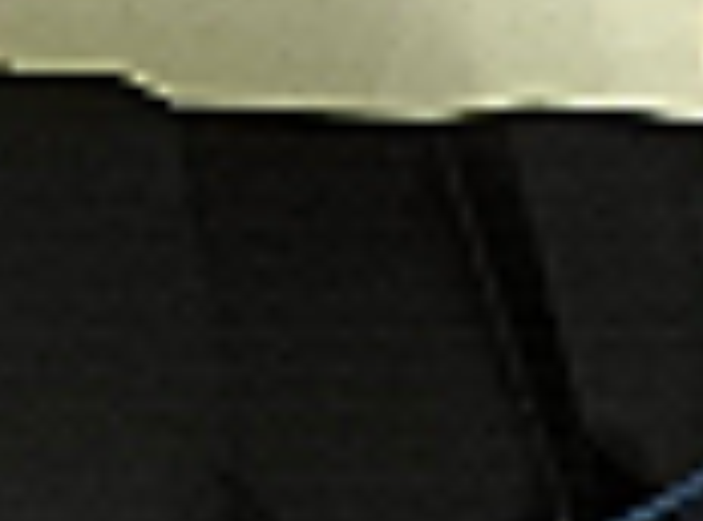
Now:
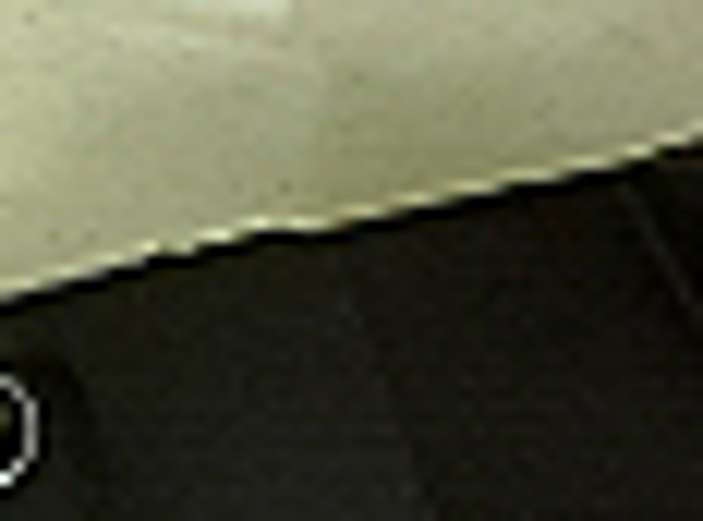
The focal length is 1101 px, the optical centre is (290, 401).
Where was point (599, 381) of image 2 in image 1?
[388, 293]
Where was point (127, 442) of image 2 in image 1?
out of view
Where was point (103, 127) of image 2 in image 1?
out of view
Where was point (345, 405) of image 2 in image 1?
[156, 247]
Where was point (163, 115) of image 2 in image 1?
out of view
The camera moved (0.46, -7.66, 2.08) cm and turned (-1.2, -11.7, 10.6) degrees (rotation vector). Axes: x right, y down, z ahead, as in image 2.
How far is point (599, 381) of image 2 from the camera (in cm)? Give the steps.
Same point in image 1: (388, 293)
Lens distortion: small
With the camera's turn undone = (388, 293) rotated by (1.2, 11.7, -10.6) degrees = (596, 227)
Disparity in y = 227 − 381 = -154 px
Pixels from centre = 227 − 401 = -174 px
Depth = (focal length × move down − pixels from centre × move ahead) ÷ disparity = (1101 × (-7.66) − (-174) × 2.08) ÷ (-154) = (-8433.66 − (-361.92)) ÷ (-154) = -8071.74 ÷ (-154) = 52.4 cm
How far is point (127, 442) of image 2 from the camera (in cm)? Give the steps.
Same point in image 1: out of view, so can't triangulate
Depth ≈ 44.7 cm
